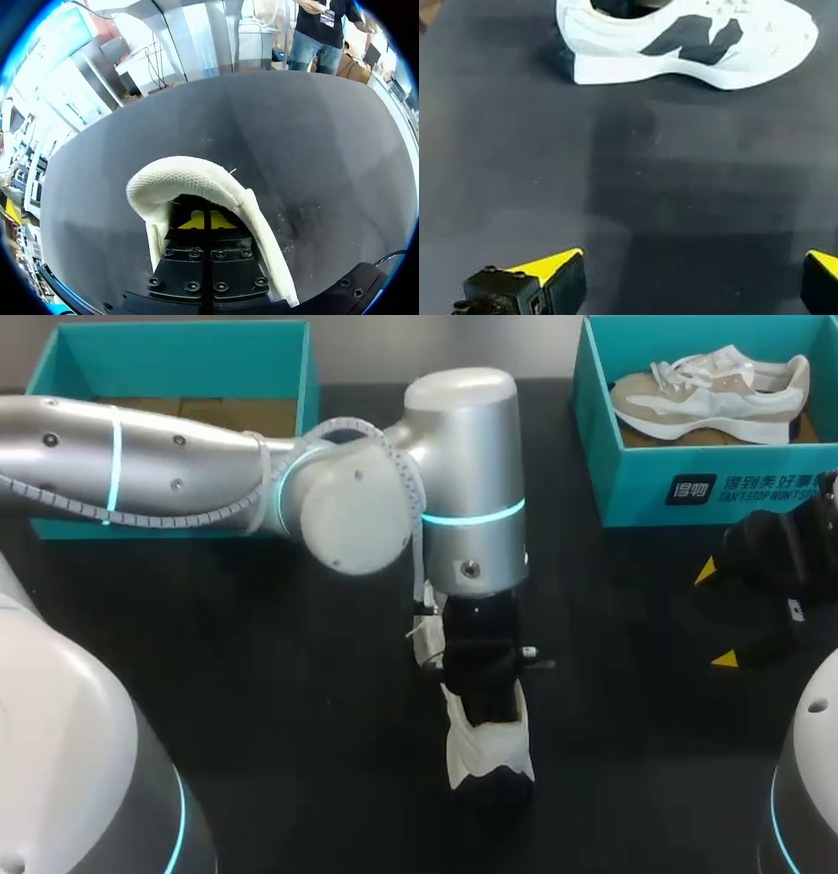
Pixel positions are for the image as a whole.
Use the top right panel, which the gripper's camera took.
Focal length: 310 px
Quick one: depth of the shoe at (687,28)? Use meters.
Roughly 0.250 m.
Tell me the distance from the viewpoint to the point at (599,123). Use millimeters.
Roughly 301 mm.
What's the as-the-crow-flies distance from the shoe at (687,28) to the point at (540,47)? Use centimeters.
Roughly 18.1 cm.
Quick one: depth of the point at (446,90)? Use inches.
Roughly 12.7 in.
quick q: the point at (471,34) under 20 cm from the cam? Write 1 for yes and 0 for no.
0
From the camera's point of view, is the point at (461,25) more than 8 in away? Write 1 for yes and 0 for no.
1
